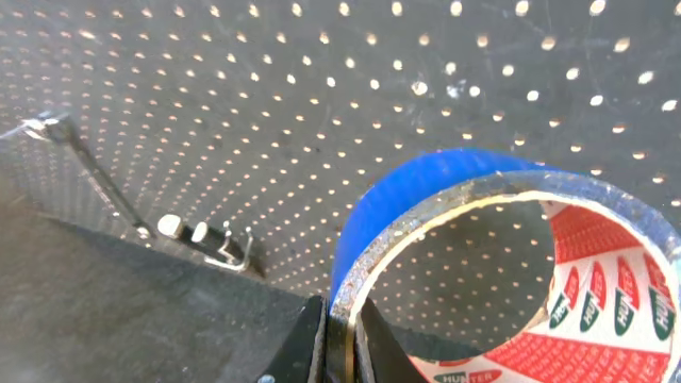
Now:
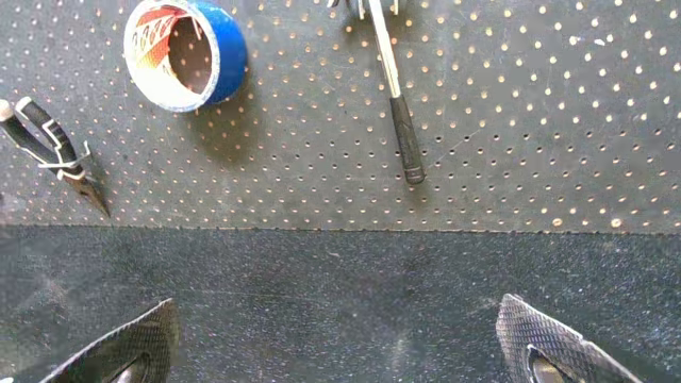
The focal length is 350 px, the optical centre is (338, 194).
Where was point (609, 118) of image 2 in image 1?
out of view
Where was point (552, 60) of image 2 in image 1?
out of view
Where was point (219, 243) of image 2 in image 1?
hidden
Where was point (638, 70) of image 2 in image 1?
out of view
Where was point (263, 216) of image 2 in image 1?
[443, 332]
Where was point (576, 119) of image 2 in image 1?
out of view
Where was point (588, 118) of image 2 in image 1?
out of view
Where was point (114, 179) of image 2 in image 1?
[274, 261]
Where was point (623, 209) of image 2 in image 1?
out of view
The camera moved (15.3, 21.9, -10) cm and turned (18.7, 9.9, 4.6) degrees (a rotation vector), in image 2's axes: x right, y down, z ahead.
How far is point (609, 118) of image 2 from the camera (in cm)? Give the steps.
Same point in image 1: out of view, so can't triangulate
Estimated depth ~ 29.3 cm
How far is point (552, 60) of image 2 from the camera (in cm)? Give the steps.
Same point in image 1: out of view, so can't triangulate
Estimated depth ~ 28.2 cm
